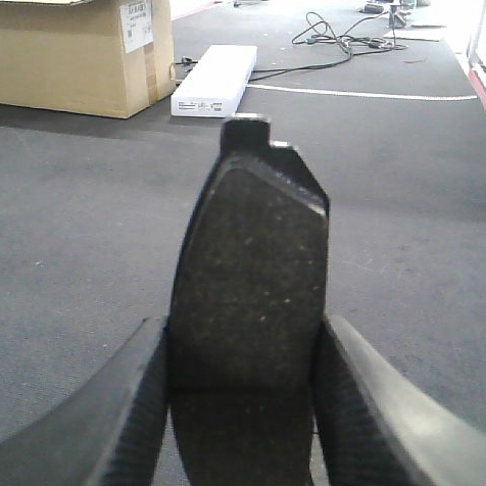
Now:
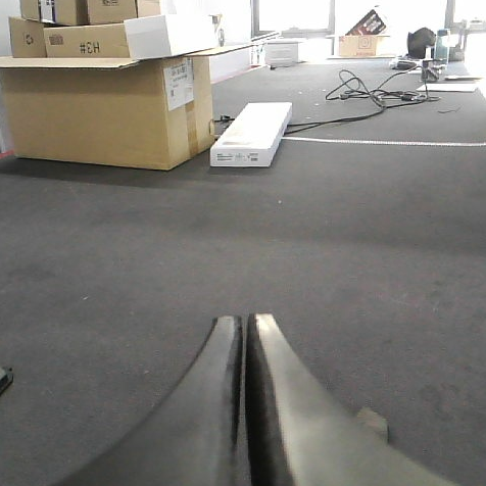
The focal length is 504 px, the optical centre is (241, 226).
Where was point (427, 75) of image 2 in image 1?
[394, 20]
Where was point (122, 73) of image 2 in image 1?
[73, 9]
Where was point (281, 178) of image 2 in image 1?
hidden
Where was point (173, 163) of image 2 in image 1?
[131, 111]
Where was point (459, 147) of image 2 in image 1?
[426, 101]
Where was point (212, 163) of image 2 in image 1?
[174, 112]
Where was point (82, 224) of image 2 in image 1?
[32, 178]
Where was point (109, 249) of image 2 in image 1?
[63, 208]
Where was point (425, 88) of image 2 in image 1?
[392, 35]
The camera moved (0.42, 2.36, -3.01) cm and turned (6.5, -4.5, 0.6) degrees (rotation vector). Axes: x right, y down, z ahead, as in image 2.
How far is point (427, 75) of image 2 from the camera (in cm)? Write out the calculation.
In image 1: (394, 20)
Lens distortion: small
Corrected for the turn = (394, 20) rotated by (-6.5, 4.5, -0.6) degrees = (430, 78)
Parallax in x = 430 - 427 = 3 px, too small to triangulate
Depth by eye: about 233.8 cm
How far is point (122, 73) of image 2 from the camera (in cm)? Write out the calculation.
In image 1: (73, 9)
Lens distortion: small
Corrected for the turn = (73, 9) rotated by (-6.5, 4.5, -0.6) degrees = (120, 79)
Parallax in y = 79 - 73 = 6 px, too small to triangulate
Depth by eye: about 109.2 cm
